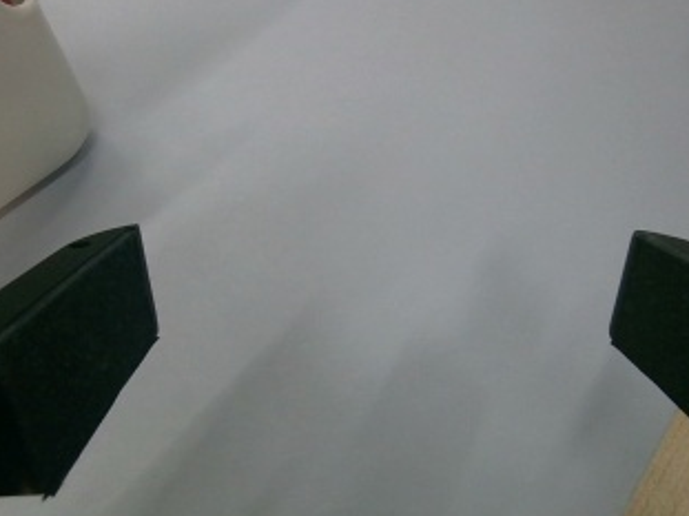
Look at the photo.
What is the depth value of point (286,184)? Answer: 16.0 centimeters
depth of point (167,466) Answer: 11.7 centimeters
Please estimate how far point (60,406) lies from point (134,419). Answer: 6.1 centimeters
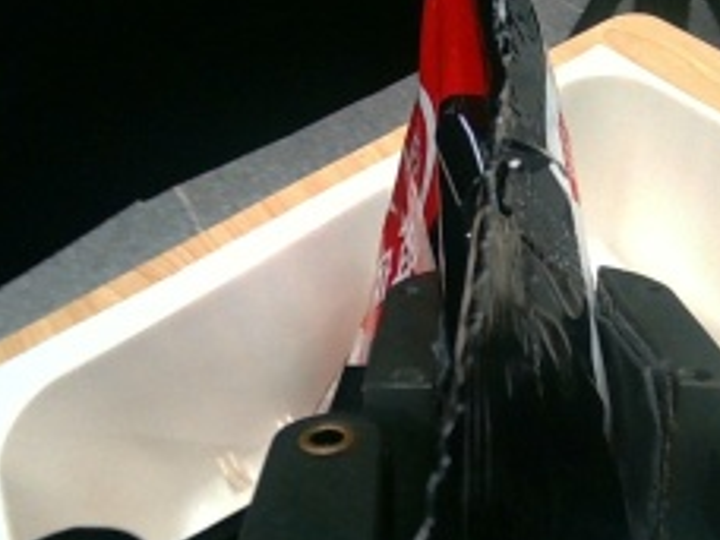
What is the depth value of point (348,317)? Answer: 25.5 centimeters
depth of point (402,52) Answer: 137.1 centimeters
Please estimate how far point (402,52) lies from point (232,108). Answer: 35.5 centimeters
